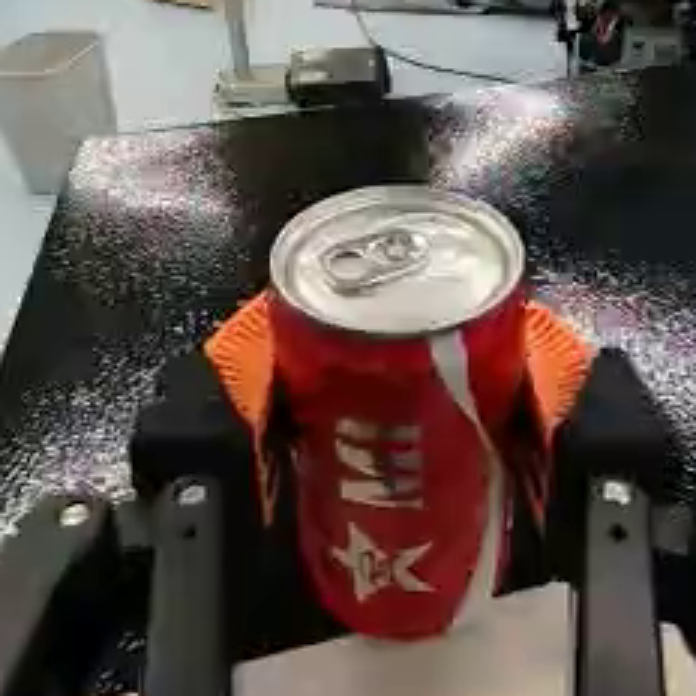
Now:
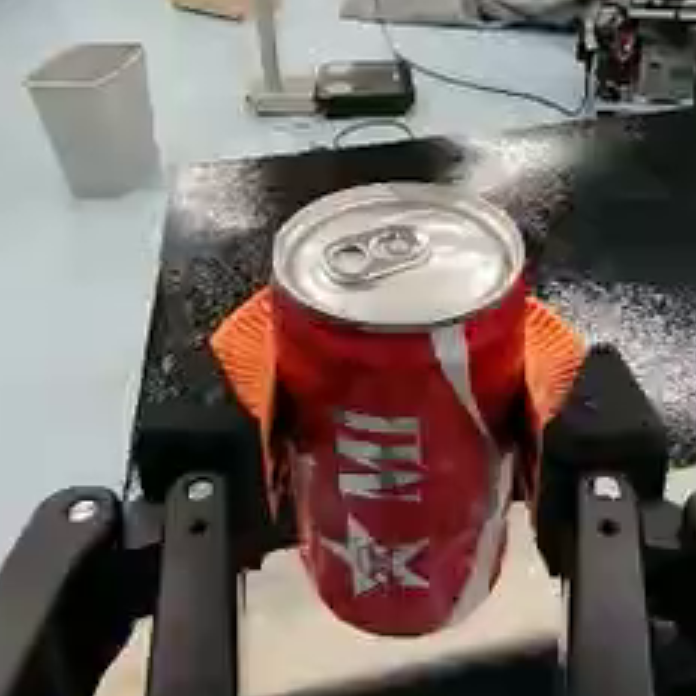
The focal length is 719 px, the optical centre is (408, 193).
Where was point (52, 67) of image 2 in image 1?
[3, 56]
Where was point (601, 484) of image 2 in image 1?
on the gripper
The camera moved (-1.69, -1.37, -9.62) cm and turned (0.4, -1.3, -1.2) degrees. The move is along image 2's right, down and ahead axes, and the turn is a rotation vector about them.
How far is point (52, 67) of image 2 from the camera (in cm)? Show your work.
In image 1: (3, 56)
Lens distortion: small
Without the rotation = (3, 56) rotated by (-0.4, 1.3, 1.2) degrees = (28, 55)
Parallax in x = 28 − 52 = -24 px
Pixels from centre = 28 − 408 = -380 px
Depth = (focal length × move right − pixels from centre × move ahead) / parallax = (719 × (-1.69) − (-380) × (-9.62)) / (-24) = (-1215.11 − 3655.6) / (-24) = -4870.71 / (-24) = 202.9 cm
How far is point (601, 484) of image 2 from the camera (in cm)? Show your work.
In image 1: it moves with the camera, so can't triangulate
Depth by eye ≈ 13.0 cm
